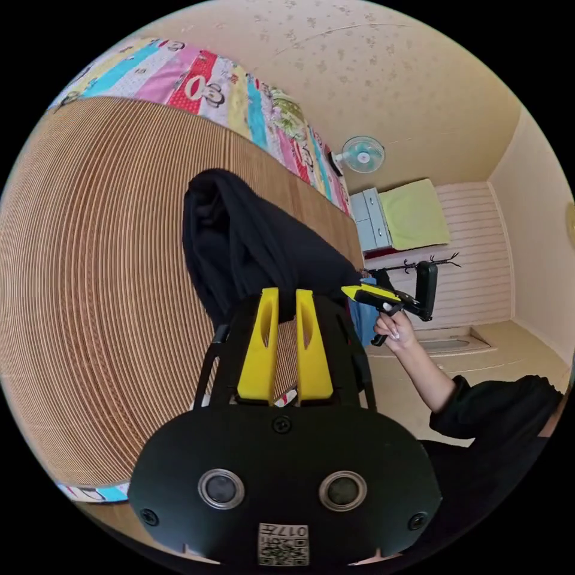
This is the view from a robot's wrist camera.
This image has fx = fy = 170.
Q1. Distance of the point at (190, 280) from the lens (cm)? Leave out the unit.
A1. 23.6

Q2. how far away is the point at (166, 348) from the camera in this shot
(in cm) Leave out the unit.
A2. 19.3

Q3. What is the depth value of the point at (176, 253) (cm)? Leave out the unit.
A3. 22.1

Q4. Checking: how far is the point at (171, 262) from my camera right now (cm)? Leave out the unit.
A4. 21.3

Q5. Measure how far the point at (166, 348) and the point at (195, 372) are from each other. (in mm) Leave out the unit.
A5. 58

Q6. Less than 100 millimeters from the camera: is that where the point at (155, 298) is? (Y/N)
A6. N

